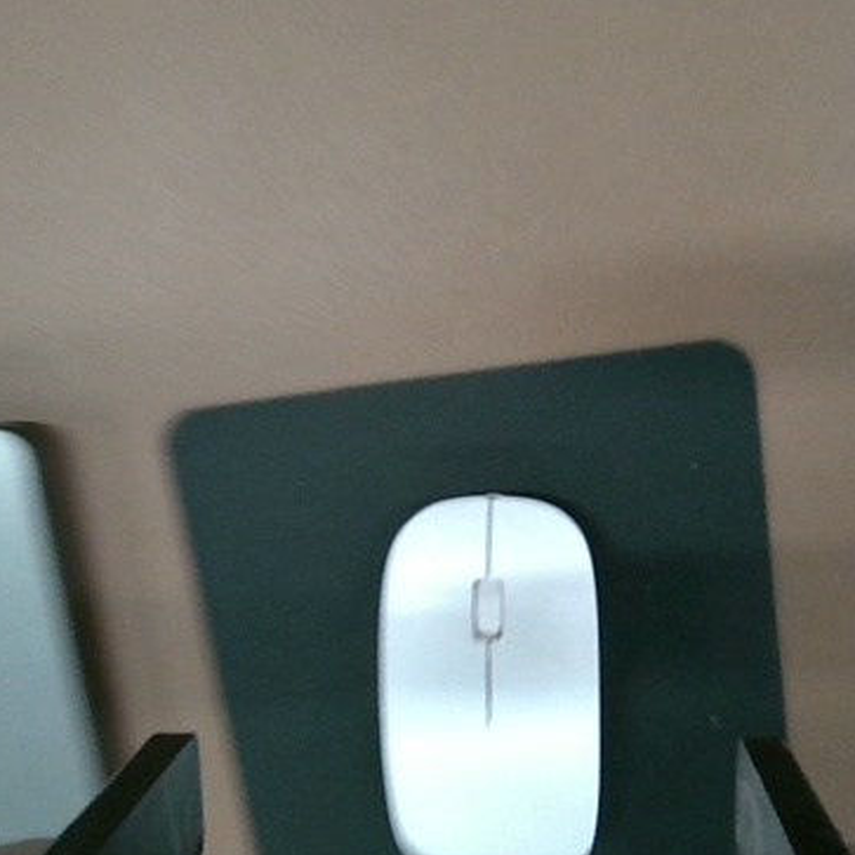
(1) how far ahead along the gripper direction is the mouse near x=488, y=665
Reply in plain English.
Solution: Projected onto the approach axis, the distance from the fingertips to the mouse near x=488, y=665 comes to 0.075 meters.
